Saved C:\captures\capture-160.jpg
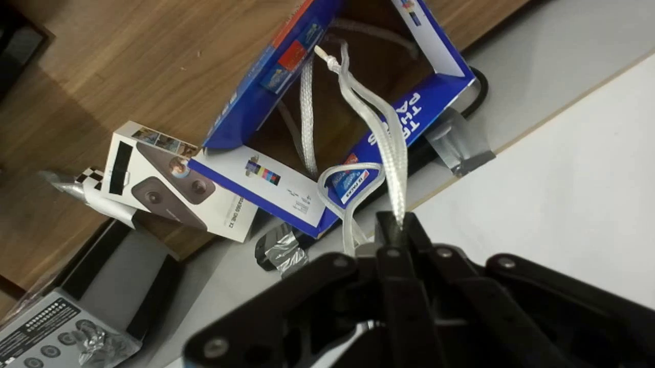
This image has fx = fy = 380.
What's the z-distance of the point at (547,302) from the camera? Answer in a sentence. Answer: It's roughly 10.7 centimetres from the lens.
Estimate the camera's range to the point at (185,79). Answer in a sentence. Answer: The depth is 56.7 centimetres.
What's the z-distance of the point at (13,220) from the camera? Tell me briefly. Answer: About 65.8 centimetres.
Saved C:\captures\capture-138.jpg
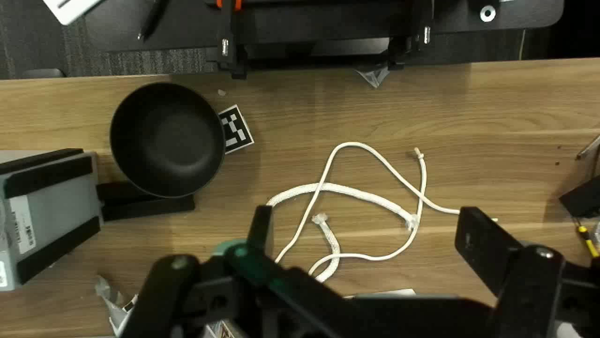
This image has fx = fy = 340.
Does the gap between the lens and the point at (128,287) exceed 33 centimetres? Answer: yes
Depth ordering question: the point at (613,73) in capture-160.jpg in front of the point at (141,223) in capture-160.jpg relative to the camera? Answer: yes
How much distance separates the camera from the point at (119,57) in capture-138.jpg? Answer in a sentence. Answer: The point at (119,57) in capture-138.jpg sits about 125.5 centimetres away.
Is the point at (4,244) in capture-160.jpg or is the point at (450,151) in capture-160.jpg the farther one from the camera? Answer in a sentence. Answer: The point at (4,244) in capture-160.jpg is deeper.
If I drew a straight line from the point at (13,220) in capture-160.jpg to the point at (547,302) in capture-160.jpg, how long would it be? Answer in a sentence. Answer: My estimate is 82.6 centimetres.
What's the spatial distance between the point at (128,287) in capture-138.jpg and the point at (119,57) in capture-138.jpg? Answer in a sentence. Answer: It's about 94.9 centimetres.
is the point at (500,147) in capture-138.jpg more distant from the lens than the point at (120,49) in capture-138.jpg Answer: yes
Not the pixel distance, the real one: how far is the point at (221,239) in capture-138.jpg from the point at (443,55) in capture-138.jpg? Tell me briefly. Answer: roughly 108.9 centimetres
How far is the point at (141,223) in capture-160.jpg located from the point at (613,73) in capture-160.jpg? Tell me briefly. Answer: Around 70.5 centimetres.
